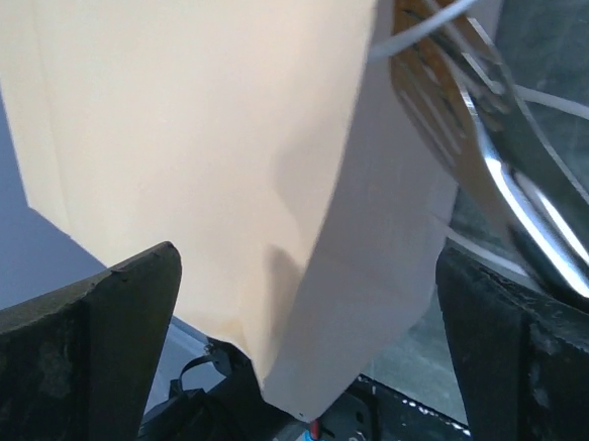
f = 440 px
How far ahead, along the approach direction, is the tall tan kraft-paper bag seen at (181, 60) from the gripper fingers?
About 6.7cm
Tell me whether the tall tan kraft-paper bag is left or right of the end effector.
Left
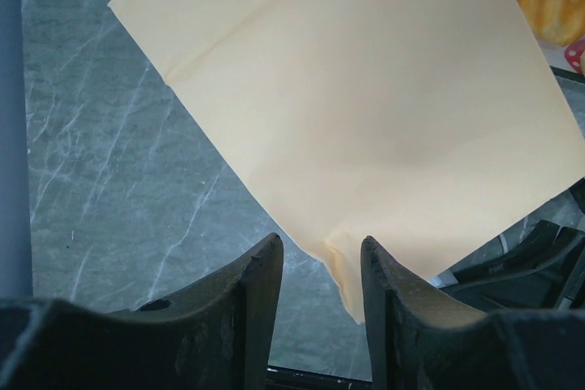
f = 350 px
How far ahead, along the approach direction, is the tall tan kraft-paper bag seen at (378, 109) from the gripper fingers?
About 11.7cm
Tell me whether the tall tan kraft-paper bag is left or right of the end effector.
Right
